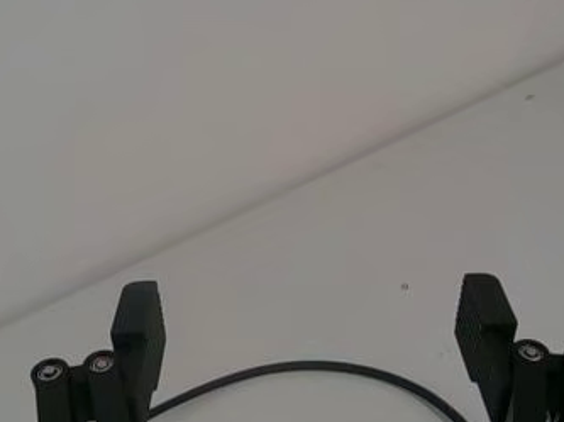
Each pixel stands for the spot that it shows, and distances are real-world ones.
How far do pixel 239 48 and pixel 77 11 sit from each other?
120mm

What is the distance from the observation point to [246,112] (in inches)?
19.57

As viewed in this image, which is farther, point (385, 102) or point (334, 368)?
point (385, 102)

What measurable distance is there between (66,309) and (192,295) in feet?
0.277

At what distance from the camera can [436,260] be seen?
41.0cm

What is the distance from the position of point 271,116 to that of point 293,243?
0.111 m

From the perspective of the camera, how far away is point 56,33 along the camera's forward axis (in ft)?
1.316

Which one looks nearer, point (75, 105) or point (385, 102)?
point (75, 105)

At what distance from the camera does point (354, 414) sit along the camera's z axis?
0.308m

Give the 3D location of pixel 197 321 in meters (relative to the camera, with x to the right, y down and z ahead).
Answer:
(-0.050, 0.065, 0.391)

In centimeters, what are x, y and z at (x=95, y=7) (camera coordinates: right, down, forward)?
(-11.3, -12.3, 41.2)

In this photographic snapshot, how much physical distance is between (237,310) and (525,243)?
182mm

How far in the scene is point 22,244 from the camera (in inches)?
16.33

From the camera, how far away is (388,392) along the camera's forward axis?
1.045ft

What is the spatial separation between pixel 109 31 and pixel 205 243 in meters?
0.155

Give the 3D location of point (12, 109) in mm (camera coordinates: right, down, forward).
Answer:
(-157, -59, 396)

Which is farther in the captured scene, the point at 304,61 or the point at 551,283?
the point at 304,61

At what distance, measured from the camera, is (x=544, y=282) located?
14.58 inches

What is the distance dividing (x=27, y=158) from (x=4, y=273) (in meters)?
0.072

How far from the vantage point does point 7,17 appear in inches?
15.11

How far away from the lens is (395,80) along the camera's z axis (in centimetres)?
58.6
